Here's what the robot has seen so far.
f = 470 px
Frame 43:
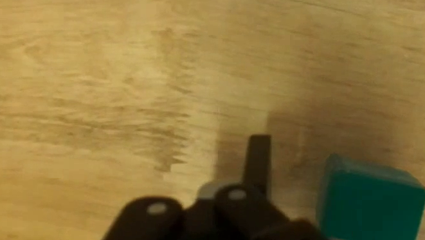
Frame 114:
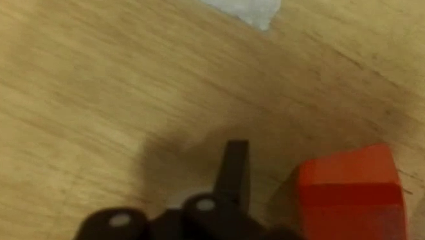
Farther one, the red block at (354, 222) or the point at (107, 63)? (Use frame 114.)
point at (107, 63)

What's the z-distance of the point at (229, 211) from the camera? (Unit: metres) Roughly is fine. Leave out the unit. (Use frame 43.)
0.11

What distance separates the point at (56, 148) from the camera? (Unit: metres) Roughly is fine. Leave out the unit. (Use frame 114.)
0.17

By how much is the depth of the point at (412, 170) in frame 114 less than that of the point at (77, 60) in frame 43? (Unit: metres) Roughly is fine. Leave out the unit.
0.03

